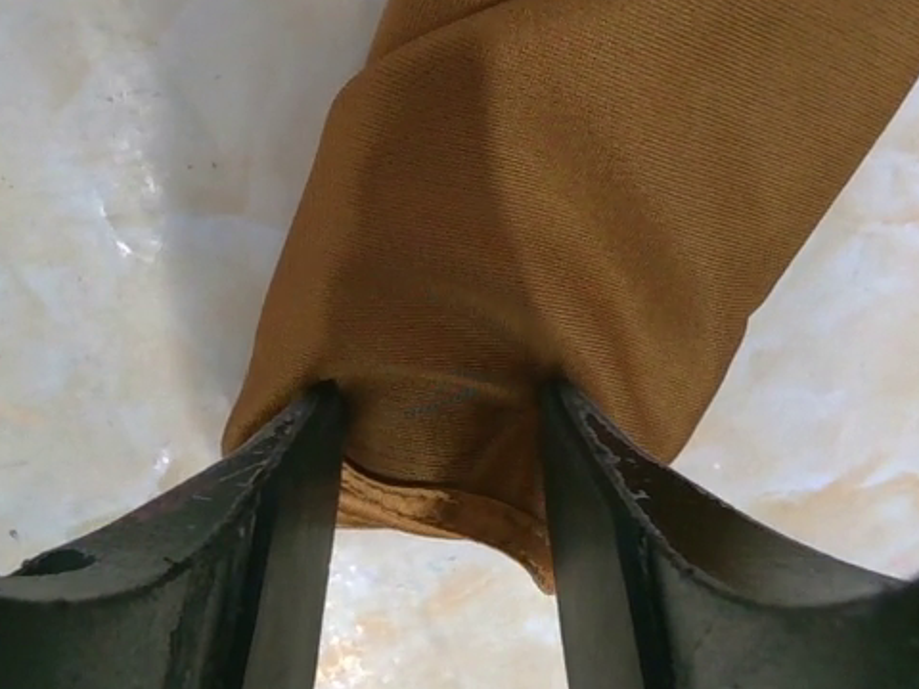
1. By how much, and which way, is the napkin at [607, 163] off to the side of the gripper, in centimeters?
Right by 2.8 centimeters
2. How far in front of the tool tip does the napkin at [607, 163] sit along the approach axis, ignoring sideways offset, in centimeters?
About 2.1 centimeters
